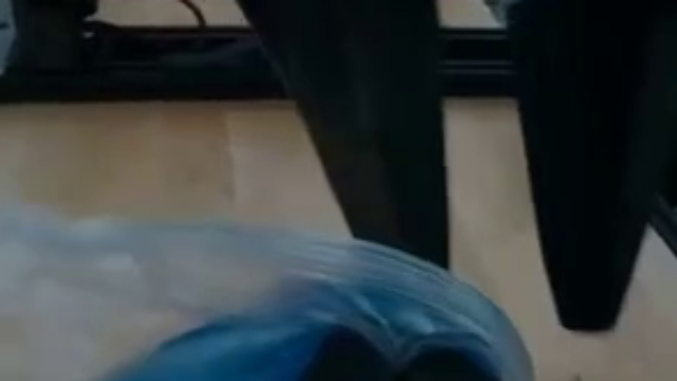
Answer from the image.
Question: Check the photo: how much farther is the spot at pixel (227, 28) than the spot at pixel (333, 315)? Answer in cm. Answer in a sentence.
Answer: Along the optical axis, the spot at pixel (227, 28) is offset behind the spot at pixel (333, 315) by 43.1 cm.

Question: Check the photo: how much farther is the spot at pixel (532, 257) than the spot at pixel (356, 1)? Answer in cm. Answer in a sentence.
Answer: Along the optical axis, the spot at pixel (532, 257) is offset behind the spot at pixel (356, 1) by 30.8 cm.

Question: Check the photo: how much farther is the spot at pixel (645, 294) than the spot at pixel (375, 1)? Answer in cm. Answer in a sentence.
Answer: Along the optical axis, the spot at pixel (645, 294) is offset behind the spot at pixel (375, 1) by 29.0 cm.

Question: From where this photo was taken, how far away is the spot at pixel (105, 56)? Answer in cm. Answer in a sentence.
Answer: Looking through the camera, the spot at pixel (105, 56) is about 50.9 cm away.

Question: How far do you reckon the spot at pixel (227, 28) is from the spot at pixel (375, 1)? Answer in cm. Answer in a sentence.
Answer: A string stretched from the spot at pixel (227, 28) to the spot at pixel (375, 1) would measure 45.2 cm.

